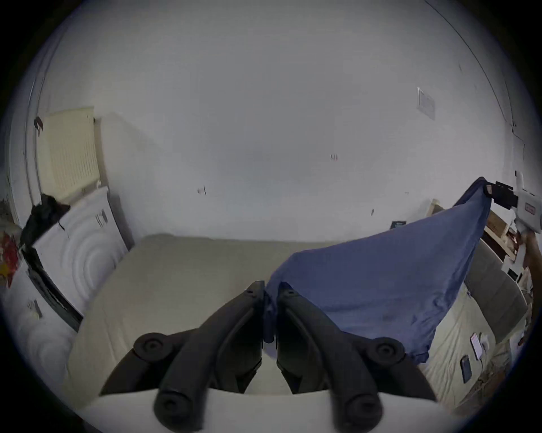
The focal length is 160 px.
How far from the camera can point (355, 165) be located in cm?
72.8

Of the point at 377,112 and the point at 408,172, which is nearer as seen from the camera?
the point at 377,112

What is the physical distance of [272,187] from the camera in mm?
766

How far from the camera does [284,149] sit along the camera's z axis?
0.682 metres

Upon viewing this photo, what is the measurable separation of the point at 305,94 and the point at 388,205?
0.819m

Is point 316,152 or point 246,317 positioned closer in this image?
point 246,317

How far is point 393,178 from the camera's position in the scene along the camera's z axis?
0.766m

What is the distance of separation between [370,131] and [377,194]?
36.7cm

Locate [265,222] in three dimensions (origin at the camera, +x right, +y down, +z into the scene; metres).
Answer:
(-0.031, 0.031, 0.858)

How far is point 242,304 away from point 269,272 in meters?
0.623

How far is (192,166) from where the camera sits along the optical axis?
691mm

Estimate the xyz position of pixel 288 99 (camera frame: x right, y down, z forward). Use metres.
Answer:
(0.075, -0.511, 0.571)

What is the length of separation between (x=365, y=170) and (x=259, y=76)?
2.290 ft

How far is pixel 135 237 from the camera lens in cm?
86.6

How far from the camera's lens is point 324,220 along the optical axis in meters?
0.870

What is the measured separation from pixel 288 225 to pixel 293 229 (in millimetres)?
41

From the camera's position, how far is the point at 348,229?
35.98 inches

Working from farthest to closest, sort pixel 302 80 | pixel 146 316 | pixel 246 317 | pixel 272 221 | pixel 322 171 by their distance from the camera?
pixel 272 221, pixel 322 171, pixel 302 80, pixel 146 316, pixel 246 317

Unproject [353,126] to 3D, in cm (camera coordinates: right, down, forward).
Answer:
(39.5, -44.0, 62.9)

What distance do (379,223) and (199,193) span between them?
43.80 inches

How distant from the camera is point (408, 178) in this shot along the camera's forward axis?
2.511ft

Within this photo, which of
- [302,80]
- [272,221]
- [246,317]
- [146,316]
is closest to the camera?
[246,317]
